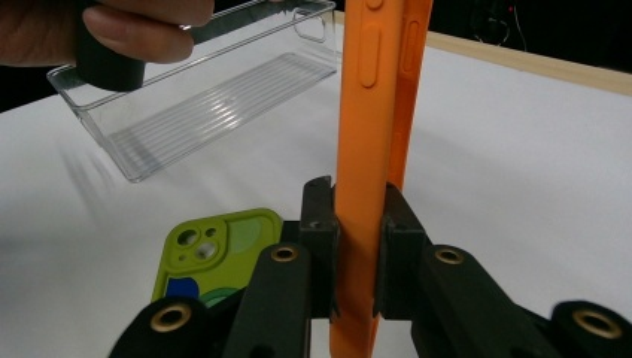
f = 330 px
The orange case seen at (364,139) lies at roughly 73mm from the camera.
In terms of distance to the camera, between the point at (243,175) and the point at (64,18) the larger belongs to the point at (243,175).
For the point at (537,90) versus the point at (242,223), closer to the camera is the point at (242,223).
